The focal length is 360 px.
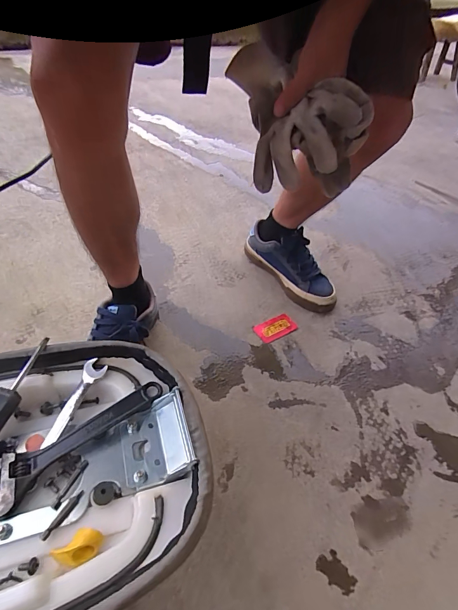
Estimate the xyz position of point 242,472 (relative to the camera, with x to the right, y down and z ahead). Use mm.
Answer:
(21, 258, 548)

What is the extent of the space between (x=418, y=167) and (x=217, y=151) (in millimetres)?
777

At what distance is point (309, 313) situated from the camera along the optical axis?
0.79 meters

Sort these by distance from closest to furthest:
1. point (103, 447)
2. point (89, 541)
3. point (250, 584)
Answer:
1. point (89, 541)
2. point (103, 447)
3. point (250, 584)

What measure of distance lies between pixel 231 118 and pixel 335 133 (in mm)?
1297

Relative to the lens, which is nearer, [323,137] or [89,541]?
[89,541]

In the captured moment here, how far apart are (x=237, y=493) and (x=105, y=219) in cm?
43.5

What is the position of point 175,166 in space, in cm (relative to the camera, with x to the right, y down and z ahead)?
(-18.6, -48.0, 123.2)

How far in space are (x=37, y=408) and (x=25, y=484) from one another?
0.289 feet

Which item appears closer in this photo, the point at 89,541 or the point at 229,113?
the point at 89,541

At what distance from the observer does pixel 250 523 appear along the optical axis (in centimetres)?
49.7

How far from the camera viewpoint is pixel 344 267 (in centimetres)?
90.7

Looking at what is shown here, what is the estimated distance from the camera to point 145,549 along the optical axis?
0.31m

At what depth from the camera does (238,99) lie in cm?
156.9

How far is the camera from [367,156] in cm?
52.1

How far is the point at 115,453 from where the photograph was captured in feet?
1.26

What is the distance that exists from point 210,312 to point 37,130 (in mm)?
1228

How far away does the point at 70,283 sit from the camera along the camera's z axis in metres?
0.80

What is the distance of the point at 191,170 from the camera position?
1.21 meters

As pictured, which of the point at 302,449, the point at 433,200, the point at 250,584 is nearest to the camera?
the point at 250,584

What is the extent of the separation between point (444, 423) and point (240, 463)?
0.37m

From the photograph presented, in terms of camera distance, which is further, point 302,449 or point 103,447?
point 302,449

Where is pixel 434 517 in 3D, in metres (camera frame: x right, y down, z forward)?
(0.303, 0.314, 0.526)
